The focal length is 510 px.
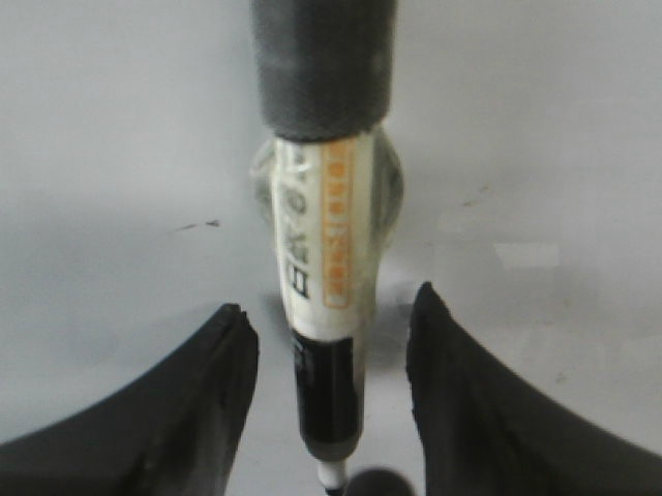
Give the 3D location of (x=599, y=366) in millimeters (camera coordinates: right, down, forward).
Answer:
(74, 39, 141)

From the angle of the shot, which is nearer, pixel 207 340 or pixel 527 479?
pixel 527 479

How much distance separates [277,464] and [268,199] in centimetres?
10.4

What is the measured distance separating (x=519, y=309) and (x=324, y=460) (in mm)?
60

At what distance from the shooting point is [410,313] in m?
0.130

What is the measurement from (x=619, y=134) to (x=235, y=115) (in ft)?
0.252

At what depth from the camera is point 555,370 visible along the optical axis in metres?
0.142

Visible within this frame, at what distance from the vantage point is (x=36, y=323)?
133mm

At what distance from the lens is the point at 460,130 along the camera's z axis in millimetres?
102

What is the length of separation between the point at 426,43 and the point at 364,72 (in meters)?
0.030

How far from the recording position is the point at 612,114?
0.100m

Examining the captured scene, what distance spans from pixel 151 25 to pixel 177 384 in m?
0.063

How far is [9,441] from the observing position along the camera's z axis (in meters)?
0.066

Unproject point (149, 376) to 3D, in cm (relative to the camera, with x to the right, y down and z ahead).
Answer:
(-3.0, 2.5, 8.4)

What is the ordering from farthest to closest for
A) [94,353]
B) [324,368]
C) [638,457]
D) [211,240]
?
[94,353] > [211,240] > [324,368] > [638,457]

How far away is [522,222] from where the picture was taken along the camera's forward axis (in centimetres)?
11.5

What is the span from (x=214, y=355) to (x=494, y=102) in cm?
7.1

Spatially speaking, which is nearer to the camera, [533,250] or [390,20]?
[390,20]

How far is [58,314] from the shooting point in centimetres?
13.1

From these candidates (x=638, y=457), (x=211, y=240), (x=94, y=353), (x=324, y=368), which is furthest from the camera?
(x=94, y=353)

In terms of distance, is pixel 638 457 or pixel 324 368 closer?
pixel 638 457

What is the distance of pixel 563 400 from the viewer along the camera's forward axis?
149mm

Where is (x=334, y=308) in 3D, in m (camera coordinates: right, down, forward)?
(0.000, 0.015, 0.091)
